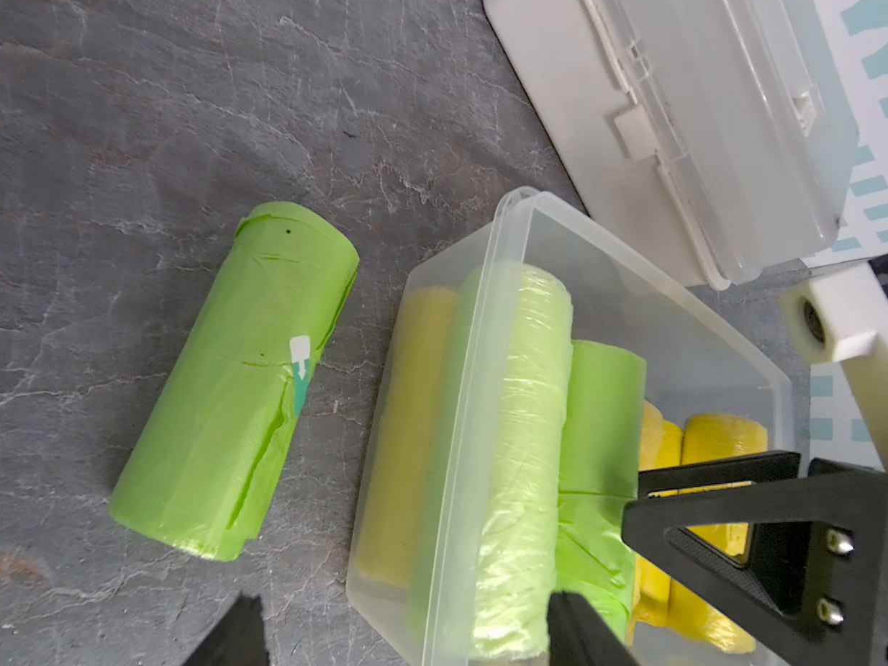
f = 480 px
Q1. How long is the green roll at (200, 479) (millimetres)? A rough figure will do. Leave out the unit.
A1. 122

Q2. Estimate the distance that separates the storage box at (411, 574) and the green roll at (200, 479). (Unit: millimetres) A rough figure will do. Leave out the unit.
A2. 84

Q3. Estimate the green roll at (200, 479)'s real width, not how big it looks in the image. (Unit: millimetres) A rough figure will do. Leave out the unit.
A3. 47

Q4. What's the depth to the green roll at (200, 479) (millimetres)? A rough figure will do. Leave out the unit.
A4. 160

